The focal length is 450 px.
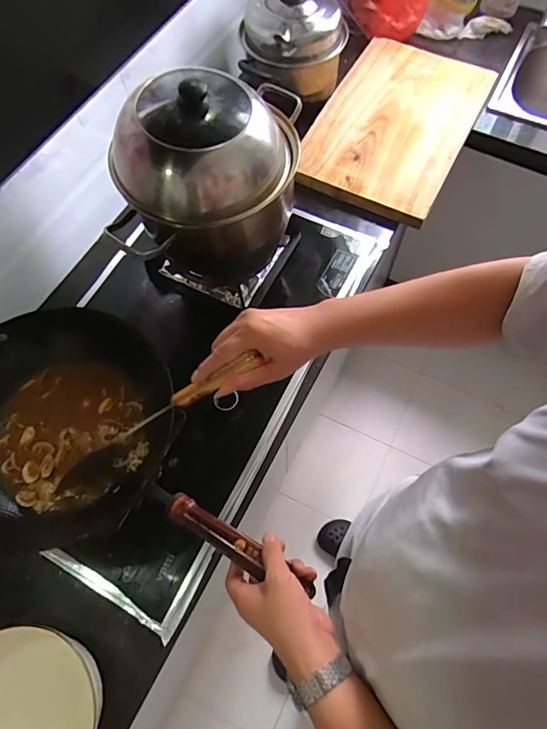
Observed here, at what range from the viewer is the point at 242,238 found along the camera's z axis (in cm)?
70.0

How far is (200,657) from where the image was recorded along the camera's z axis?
129.0 centimetres

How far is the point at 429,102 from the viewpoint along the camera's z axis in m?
1.075

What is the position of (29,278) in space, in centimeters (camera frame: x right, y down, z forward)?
(-45.0, -15.9, 85.2)

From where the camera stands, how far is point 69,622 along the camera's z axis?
66.4 centimetres

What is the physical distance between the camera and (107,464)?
0.656 m

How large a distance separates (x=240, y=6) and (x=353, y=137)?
1.246ft

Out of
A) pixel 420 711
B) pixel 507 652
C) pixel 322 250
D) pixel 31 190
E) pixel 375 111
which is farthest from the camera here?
pixel 375 111

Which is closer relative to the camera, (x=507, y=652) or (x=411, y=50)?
(x=507, y=652)

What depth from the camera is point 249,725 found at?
4.022 feet

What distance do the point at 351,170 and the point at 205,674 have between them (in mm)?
1387

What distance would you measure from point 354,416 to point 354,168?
83.5 cm

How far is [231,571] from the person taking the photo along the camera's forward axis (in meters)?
0.503

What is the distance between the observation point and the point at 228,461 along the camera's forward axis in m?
0.878

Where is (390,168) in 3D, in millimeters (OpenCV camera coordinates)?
(253, -425, 983)

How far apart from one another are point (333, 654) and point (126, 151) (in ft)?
2.159

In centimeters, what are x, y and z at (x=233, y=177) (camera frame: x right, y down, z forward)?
(-5.5, -26.2, 64.2)

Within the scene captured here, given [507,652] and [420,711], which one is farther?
[420,711]

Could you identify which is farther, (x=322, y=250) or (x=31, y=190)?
(x=322, y=250)

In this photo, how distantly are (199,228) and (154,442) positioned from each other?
312 millimetres

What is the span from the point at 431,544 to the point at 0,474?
59.0 centimetres

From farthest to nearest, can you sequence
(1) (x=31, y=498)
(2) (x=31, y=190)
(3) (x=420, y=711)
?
(2) (x=31, y=190)
(1) (x=31, y=498)
(3) (x=420, y=711)

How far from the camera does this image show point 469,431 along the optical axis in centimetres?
154.7
